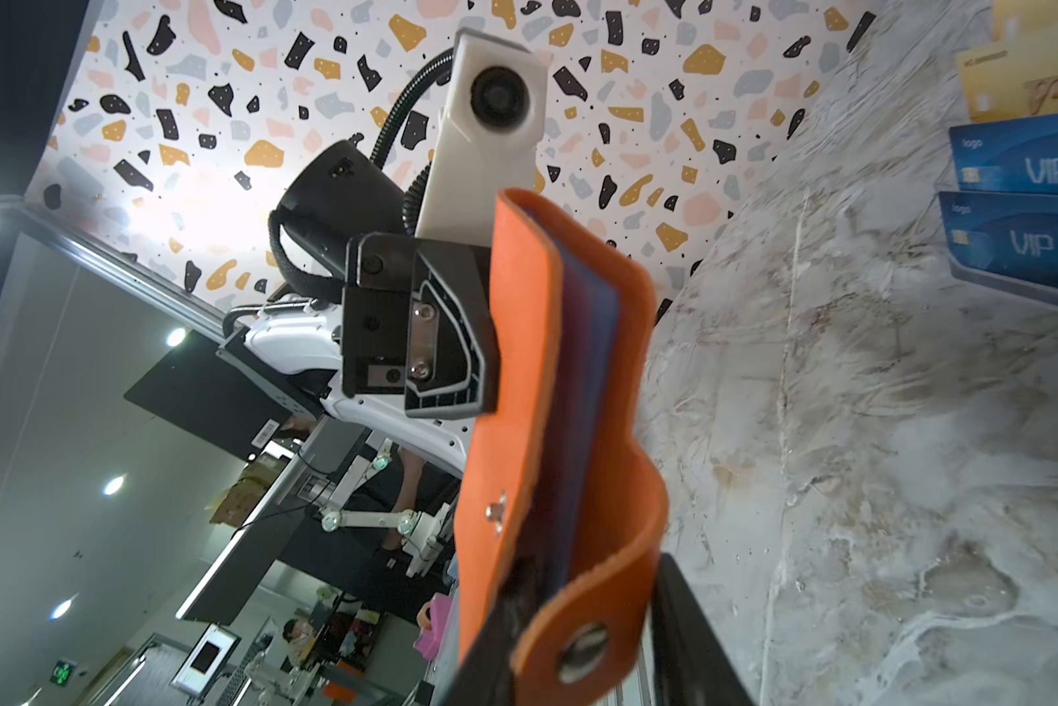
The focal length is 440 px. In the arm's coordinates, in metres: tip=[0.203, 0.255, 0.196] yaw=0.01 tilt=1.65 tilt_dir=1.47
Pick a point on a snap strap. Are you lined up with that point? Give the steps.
Snap strap: at (580, 644)
Going straight down, the gripper lands: below the image
Error right in the image ≈ 0.008 m
Error up in the image ≈ -0.023 m, ignoring height (the point only appears above the landing spot because of the viewpoint)
Image right, in the arm's axes = (cos(yaw), sin(yaw)) = (cos(0.01), sin(0.01)) = (1.000, 0.010)
Image up, in the arm's axes = (-sin(yaw), cos(yaw)) = (-0.010, 1.000)
Move = error right × image right + error up × image up = 0.008 × (1.000, 0.010) + (-0.023) × (-0.010, 1.000) = (0.008, -0.023) m
Goal = tip + move = (0.203, 0.255) + (0.008, -0.023) = (0.211, 0.232) m
Distance to move = √(0.008² + (-0.023)²) = 0.024 m
Lined up (within 0.02 m)? 0.024 ≥ 0.02, so no
